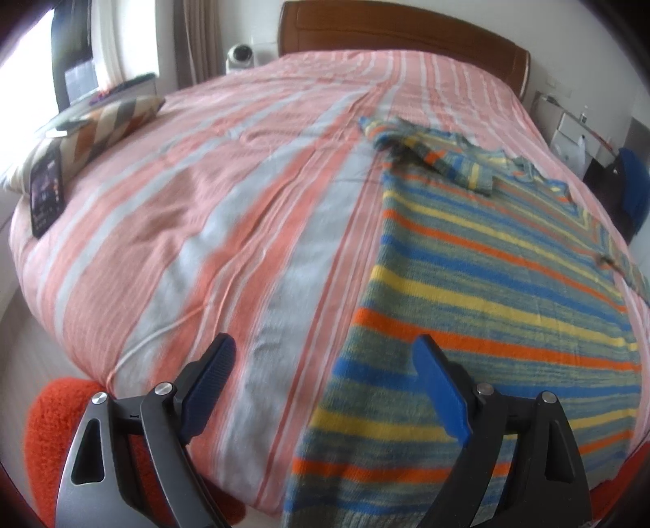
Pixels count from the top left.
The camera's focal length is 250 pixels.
Is the surface at (502, 101) set back farther from the camera than the surface at (143, 312)? -> yes
Is the surface at (420, 253) set back farther from the camera than the surface at (261, 181)? -> no
Is the surface at (337, 299) set back farther from the camera than the surface at (286, 227)? -> no
What depth does the camera see the surface at (208, 396) at? Report lengths in centimeters. -> about 7.7 centimeters
how far is the surface at (502, 101) from the surface at (208, 396) in real life
Report lengths in centimeters. -> about 168.4 centimeters
